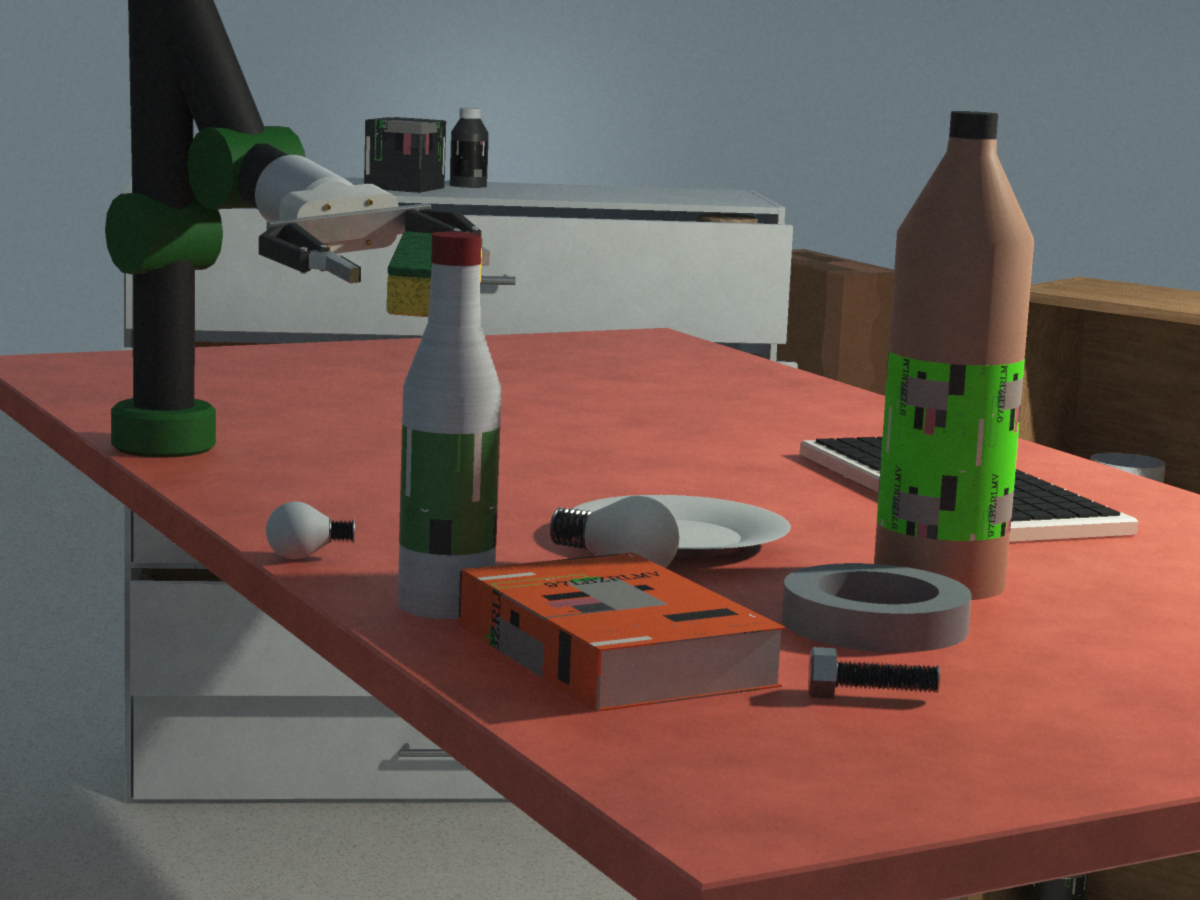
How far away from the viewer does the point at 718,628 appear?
4.106 feet

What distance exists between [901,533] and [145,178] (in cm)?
67.1

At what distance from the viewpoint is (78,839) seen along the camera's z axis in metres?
2.947

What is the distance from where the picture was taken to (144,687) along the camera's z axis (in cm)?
298.1

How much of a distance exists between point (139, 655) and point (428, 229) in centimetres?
149.4

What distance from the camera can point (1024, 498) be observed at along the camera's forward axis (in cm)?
168.6

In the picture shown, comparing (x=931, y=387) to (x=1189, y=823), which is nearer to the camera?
(x=1189, y=823)

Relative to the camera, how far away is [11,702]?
3.470 m

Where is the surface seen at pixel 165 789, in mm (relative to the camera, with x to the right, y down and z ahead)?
(-592, 463, 3070)

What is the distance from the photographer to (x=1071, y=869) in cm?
108.8

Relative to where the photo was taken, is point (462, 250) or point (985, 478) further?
point (985, 478)

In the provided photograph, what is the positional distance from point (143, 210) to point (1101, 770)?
909 millimetres

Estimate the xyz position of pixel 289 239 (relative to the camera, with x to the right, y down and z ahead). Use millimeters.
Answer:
(-220, -149, 1592)

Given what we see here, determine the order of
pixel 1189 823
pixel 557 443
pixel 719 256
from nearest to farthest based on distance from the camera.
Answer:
pixel 1189 823 < pixel 557 443 < pixel 719 256

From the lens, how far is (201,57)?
1722mm

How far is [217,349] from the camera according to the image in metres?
2.274

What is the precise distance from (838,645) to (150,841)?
5.926 feet
